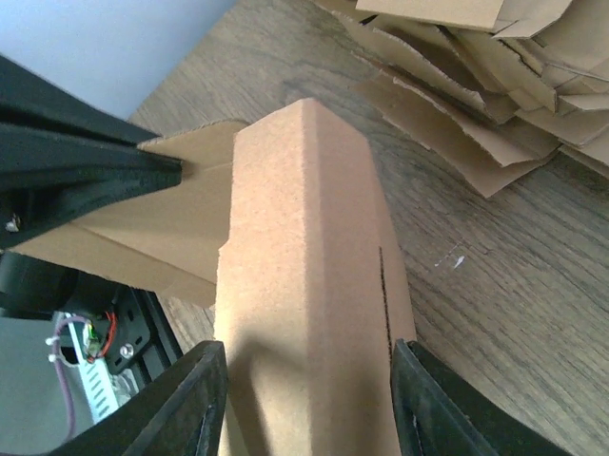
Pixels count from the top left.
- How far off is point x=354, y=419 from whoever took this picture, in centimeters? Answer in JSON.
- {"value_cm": 8.5}
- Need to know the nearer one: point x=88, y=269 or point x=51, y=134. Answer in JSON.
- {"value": "point x=51, y=134"}
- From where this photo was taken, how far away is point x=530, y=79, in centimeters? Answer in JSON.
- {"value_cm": 27.3}
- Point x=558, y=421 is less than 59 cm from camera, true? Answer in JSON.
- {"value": true}
